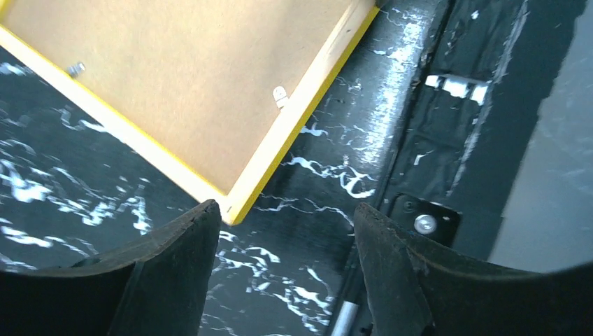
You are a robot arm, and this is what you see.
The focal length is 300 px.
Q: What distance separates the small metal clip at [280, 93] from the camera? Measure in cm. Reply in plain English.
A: The small metal clip at [280, 93] sits 24cm from the camera.
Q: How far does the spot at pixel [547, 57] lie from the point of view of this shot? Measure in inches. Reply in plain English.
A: Relative to the camera, the spot at pixel [547, 57] sits at a depth of 11in.
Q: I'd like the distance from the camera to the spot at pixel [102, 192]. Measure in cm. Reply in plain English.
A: The z-distance from the camera to the spot at pixel [102, 192] is 32cm.
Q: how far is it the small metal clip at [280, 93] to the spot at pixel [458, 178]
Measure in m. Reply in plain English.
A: Taking depth into account, the small metal clip at [280, 93] and the spot at pixel [458, 178] are 0.20m apart.
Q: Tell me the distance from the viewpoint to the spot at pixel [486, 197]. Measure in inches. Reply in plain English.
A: Looking through the camera, the spot at pixel [486, 197] is about 12in away.
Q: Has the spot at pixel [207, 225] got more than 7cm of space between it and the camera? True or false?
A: true
